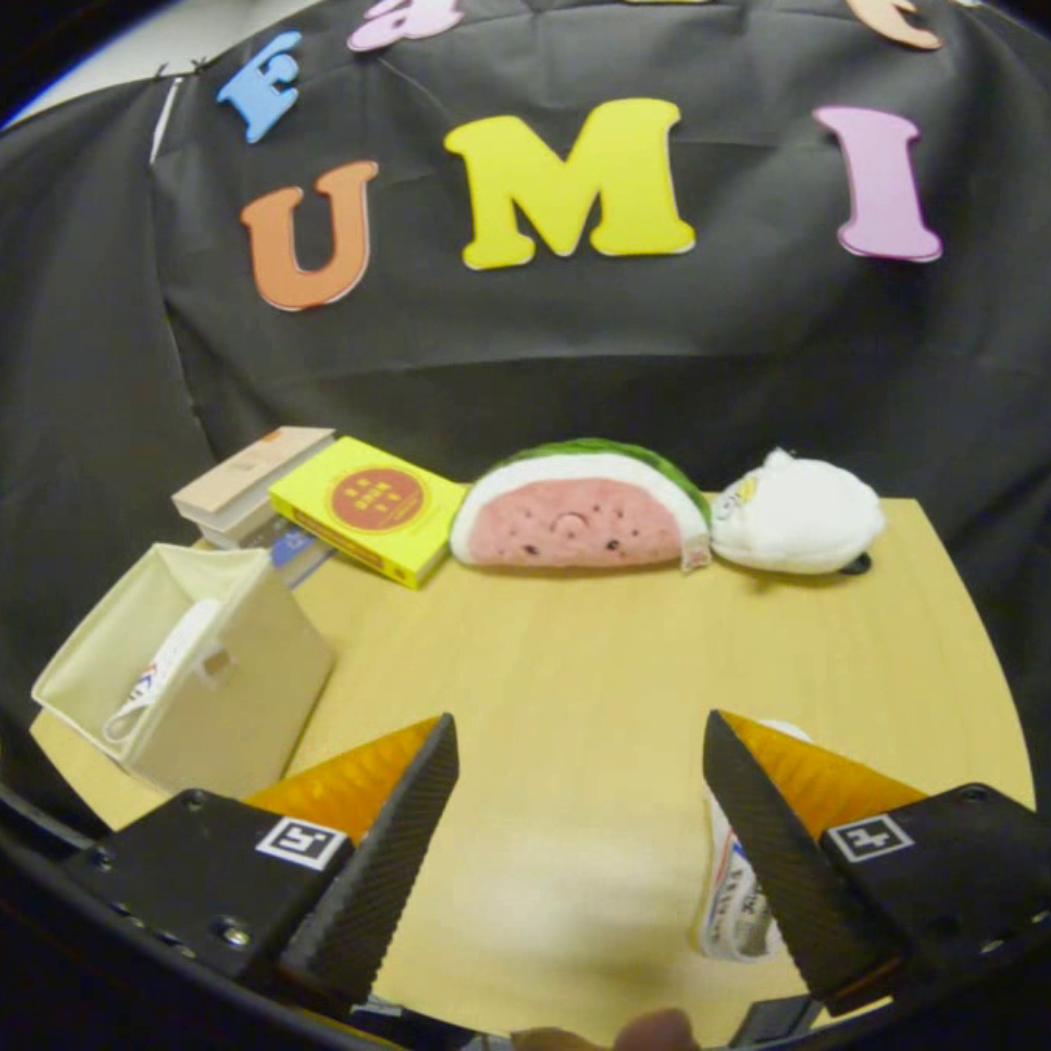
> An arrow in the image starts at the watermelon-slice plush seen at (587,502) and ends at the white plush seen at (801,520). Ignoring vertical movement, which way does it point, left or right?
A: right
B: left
A
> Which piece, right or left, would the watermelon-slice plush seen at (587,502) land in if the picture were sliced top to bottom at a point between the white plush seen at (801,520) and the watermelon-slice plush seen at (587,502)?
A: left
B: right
A
